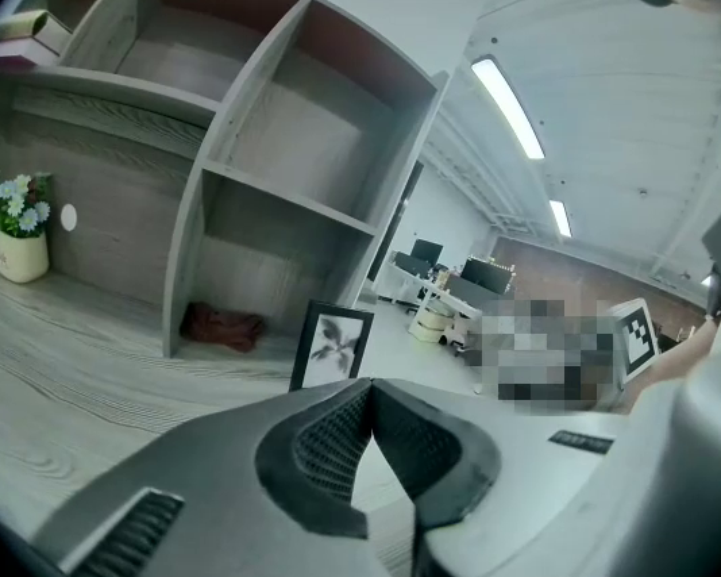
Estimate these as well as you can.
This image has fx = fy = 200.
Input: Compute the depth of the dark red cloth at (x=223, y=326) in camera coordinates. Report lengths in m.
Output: 0.33
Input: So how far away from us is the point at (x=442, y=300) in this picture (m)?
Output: 2.53
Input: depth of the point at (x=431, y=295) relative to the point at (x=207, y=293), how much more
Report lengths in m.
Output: 2.45
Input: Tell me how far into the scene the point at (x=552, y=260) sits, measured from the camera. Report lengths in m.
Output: 3.37
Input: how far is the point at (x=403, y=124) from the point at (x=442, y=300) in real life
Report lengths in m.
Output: 2.47
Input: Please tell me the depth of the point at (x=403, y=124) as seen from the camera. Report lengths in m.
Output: 0.31
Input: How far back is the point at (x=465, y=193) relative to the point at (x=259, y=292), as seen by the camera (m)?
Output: 3.13
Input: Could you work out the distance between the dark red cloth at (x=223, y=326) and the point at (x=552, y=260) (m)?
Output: 5.43
